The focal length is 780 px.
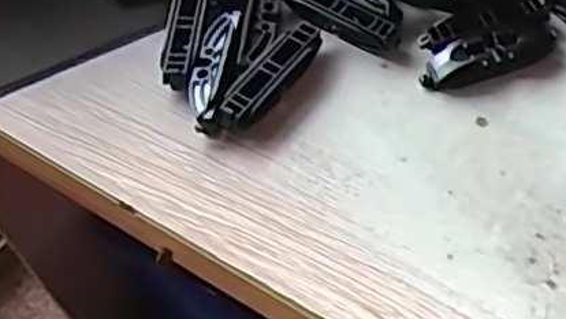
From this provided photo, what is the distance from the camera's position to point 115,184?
1.374 ft

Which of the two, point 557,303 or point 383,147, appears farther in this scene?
point 383,147

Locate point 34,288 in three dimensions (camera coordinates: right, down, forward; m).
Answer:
(-0.358, 0.185, 1.207)

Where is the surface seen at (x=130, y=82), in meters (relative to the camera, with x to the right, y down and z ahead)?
(-0.085, -0.043, 0.449)

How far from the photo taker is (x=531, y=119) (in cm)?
41.4

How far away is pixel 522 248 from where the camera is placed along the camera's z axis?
375 mm

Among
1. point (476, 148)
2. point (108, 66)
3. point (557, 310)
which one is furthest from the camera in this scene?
point (108, 66)

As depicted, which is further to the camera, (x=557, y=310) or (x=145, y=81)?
(x=145, y=81)

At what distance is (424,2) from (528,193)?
5.14 inches

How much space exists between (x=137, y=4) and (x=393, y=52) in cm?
16.0

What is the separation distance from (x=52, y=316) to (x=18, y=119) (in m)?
0.81

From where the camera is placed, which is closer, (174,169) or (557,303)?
(557,303)

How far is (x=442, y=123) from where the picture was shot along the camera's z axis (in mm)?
421

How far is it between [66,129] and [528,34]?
262 millimetres

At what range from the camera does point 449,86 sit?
0.43 m

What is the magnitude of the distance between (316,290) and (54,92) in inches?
7.66

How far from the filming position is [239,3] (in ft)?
1.52

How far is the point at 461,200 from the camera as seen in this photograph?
39.3 cm

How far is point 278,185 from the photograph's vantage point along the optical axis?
0.41 m

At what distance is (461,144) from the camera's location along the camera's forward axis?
0.41 metres

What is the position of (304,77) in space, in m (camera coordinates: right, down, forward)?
(0.012, -0.047, 0.443)

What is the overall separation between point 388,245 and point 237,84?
0.12 m

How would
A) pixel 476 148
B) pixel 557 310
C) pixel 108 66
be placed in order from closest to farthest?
pixel 557 310 → pixel 476 148 → pixel 108 66
